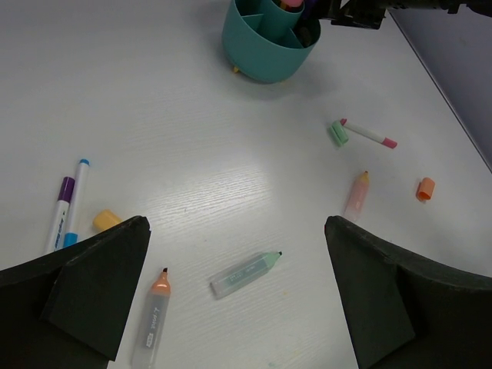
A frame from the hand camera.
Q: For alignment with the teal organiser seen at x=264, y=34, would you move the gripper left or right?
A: right
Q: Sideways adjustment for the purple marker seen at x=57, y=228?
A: left 0.203 metres
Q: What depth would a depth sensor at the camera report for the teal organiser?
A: about 0.466 metres
